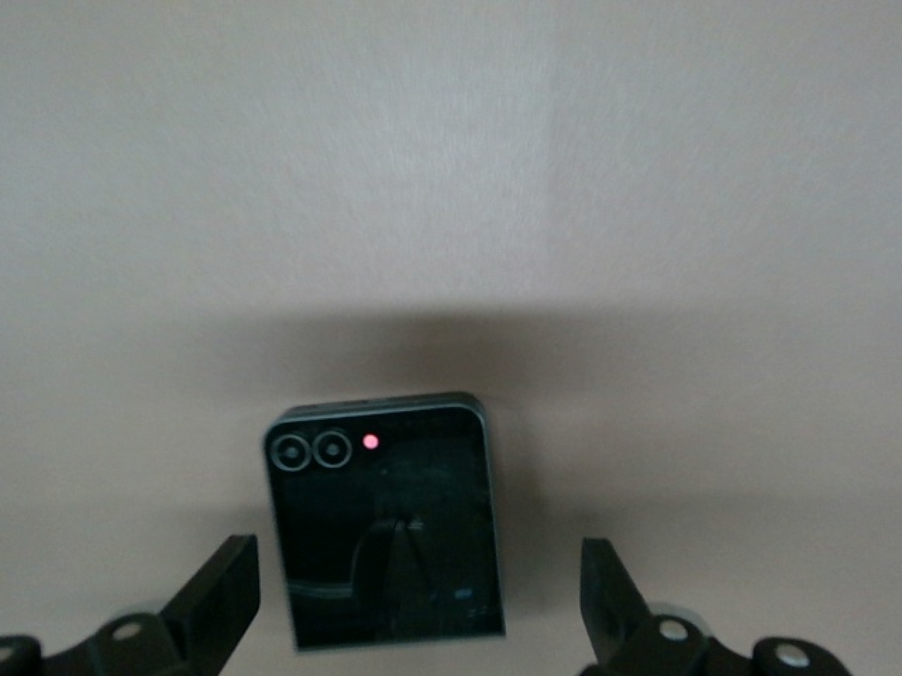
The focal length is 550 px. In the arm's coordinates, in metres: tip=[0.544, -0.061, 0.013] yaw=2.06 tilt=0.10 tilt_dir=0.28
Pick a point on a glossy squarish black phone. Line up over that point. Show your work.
Glossy squarish black phone: at (384, 523)
Where the gripper would land: (422, 541)
Gap right in the image ≈ -0.011 m
Gap up in the image ≈ 0.006 m
Image right, in the arm's axes = (cos(yaw), sin(yaw)) = (cos(2.06), sin(2.06)) = (-0.470, 0.883)
Image up, in the arm's axes = (-sin(yaw), cos(yaw)) = (-0.883, -0.470)
Move = gap right × image right + gap up × image up = -0.011 × (-0.470, 0.883) + 0.006 × (-0.883, -0.470) = (0.000, -0.013) m
New position = tip + move = (0.544, -0.061) + (0.000, -0.013) = (0.544, -0.074) m
Distance to move = √(0.000² + (-0.013)²) = 0.013 m
Lined up before moving (within 0.02 m)? 0.013 < 0.02, so yes
